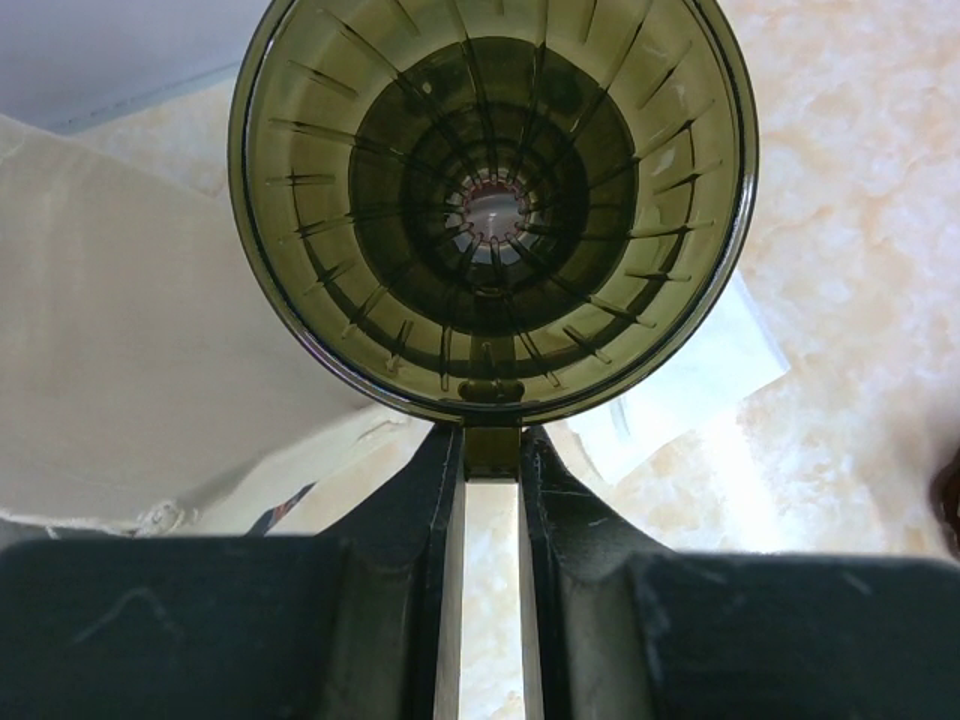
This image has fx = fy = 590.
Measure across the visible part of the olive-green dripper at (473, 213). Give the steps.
Physical size: about 10.1 cm
Edge pixels: (236, 213), (749, 213)
Size in the image = 749 - 236 = 513 px
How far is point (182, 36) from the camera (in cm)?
35.3
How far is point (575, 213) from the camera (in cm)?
16.3
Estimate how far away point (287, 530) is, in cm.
36.8
